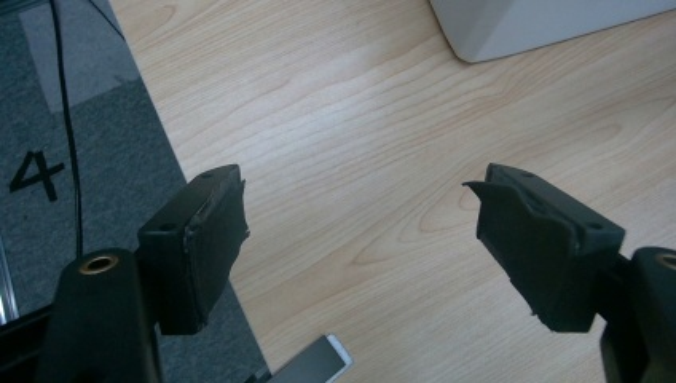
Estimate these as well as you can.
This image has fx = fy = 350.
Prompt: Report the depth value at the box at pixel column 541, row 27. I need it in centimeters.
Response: 21.4 cm from the camera.

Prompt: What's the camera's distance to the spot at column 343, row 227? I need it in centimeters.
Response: I'd estimate 21.9 cm.

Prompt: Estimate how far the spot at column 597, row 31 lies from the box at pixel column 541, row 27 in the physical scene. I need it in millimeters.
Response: ~69 mm

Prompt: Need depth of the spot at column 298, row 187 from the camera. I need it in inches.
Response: Looks like 8.8 in.

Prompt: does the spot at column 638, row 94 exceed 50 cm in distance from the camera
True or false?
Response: false

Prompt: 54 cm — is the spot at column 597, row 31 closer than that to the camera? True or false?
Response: true

